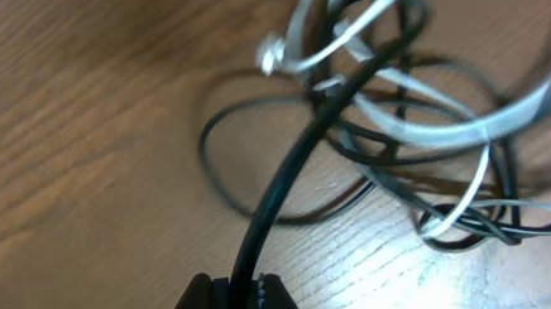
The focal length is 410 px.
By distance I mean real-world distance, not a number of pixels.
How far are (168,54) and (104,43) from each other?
1.79 inches

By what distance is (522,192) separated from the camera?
0.872ft

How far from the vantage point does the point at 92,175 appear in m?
0.27

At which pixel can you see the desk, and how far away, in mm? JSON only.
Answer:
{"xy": [20, 115], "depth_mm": 271}

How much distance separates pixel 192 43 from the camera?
0.867ft

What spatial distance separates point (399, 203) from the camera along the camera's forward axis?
26.8cm

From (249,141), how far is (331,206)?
0.07m

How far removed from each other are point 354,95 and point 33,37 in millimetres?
220

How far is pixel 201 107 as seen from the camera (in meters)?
0.27

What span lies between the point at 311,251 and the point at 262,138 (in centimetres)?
8.1

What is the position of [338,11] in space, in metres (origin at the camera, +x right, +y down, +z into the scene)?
(0.038, -0.089, 0.260)

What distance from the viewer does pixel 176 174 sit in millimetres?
271

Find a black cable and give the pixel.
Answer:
(272, 189)

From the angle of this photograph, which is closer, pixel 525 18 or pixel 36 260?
pixel 525 18

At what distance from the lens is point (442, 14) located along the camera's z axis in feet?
0.85

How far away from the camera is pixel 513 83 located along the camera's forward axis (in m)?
0.26

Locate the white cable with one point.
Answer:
(442, 131)

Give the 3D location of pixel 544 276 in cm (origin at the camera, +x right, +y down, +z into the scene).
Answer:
(16.6, 7.6, 26.9)
